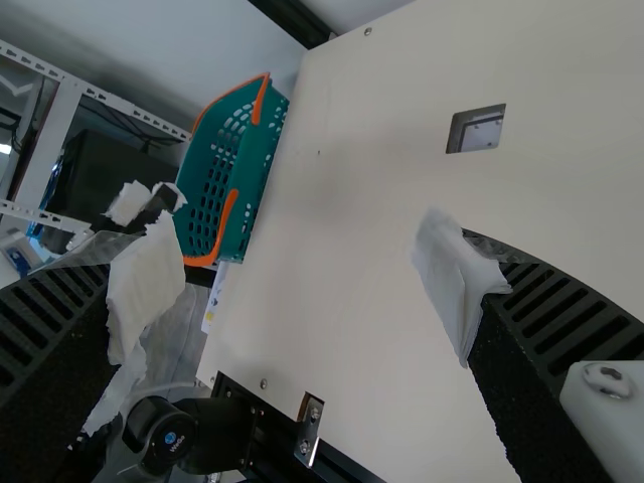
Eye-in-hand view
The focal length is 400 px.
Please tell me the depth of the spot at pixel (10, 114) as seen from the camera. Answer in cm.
The spot at pixel (10, 114) sits about 106.1cm away.
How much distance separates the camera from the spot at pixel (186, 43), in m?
Around 0.932m.
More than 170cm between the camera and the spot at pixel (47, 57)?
No
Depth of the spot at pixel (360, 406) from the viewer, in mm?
438mm from the camera.
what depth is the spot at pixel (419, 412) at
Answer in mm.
Its depth is about 387mm.
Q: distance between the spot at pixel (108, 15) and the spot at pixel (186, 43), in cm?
Somewhere around 18.5cm.
